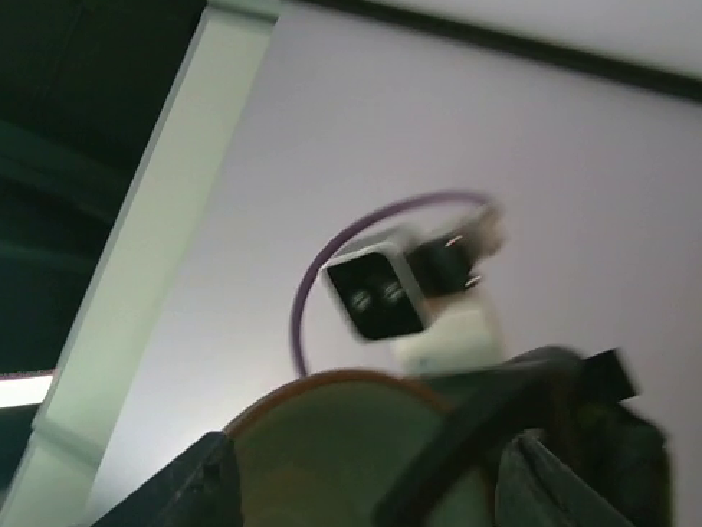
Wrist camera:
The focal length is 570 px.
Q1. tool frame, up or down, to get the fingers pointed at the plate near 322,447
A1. down

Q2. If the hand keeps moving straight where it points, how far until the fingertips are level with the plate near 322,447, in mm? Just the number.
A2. 57

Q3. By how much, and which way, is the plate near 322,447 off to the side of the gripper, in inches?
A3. left: 0.6

